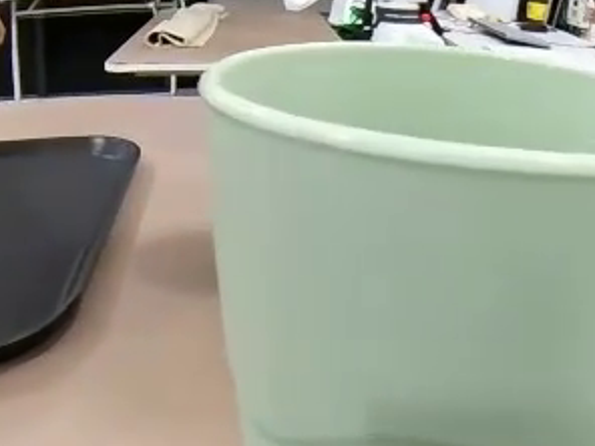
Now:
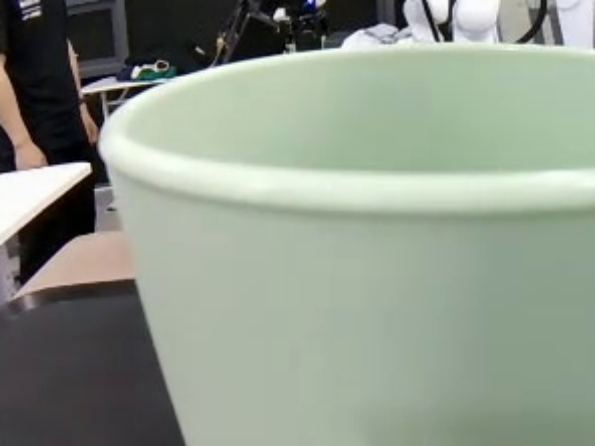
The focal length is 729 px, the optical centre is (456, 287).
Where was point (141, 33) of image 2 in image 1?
out of view
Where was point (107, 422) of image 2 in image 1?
out of view
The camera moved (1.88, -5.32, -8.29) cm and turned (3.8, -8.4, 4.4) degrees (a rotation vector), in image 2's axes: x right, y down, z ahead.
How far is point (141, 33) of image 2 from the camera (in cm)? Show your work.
Match in image 1: out of view, so can't triangulate
Estimated depth: about 420.6 cm
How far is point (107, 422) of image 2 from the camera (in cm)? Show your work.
Match in image 1: out of view, so can't triangulate
Estimated depth: about 46.3 cm
